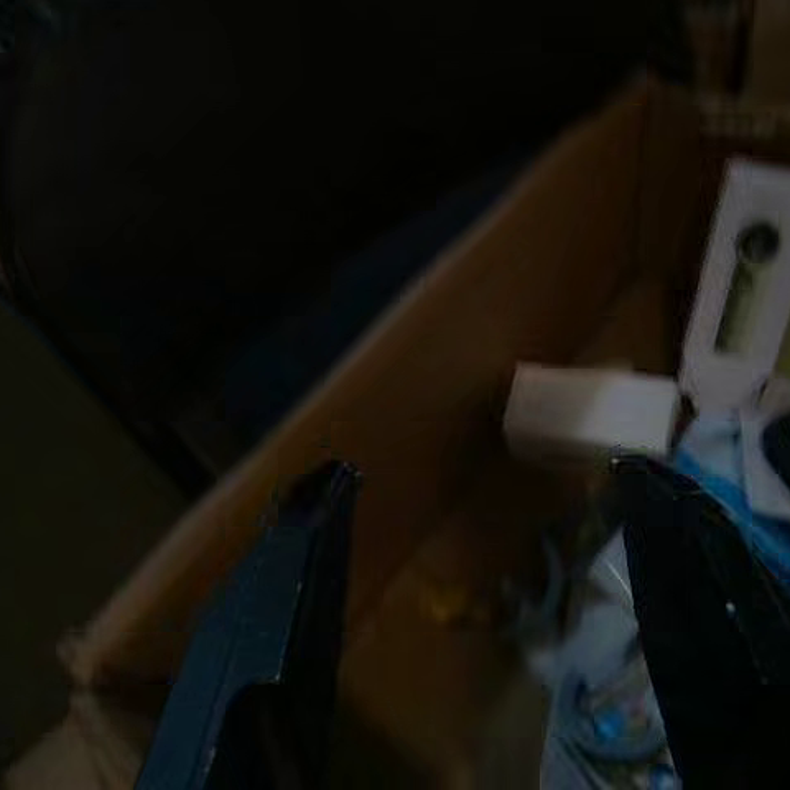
Across, is the white carton seen at (593,413) bigger than 30 mm? Answer yes or no.
yes
Report the longest visible dimension of the white carton seen at (593,413). (Unit: millimeters)
approximately 92 mm
